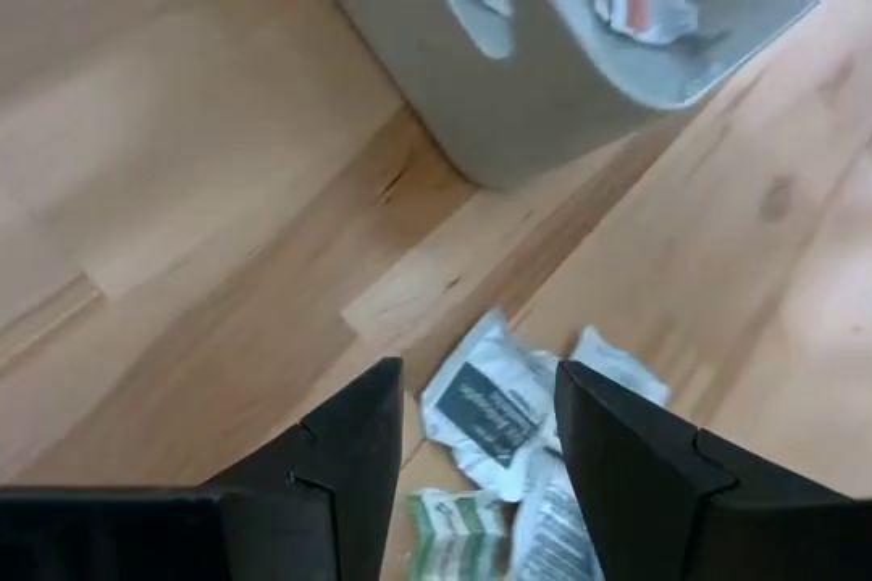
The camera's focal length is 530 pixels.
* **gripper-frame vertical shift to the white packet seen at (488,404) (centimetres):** down: 4.3
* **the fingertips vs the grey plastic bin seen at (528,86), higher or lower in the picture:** lower
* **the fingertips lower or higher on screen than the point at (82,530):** higher
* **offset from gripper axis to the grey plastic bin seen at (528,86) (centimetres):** right: 1.7 and up: 6.0
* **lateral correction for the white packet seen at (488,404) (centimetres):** right: 1.0
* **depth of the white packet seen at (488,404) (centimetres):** 18.2
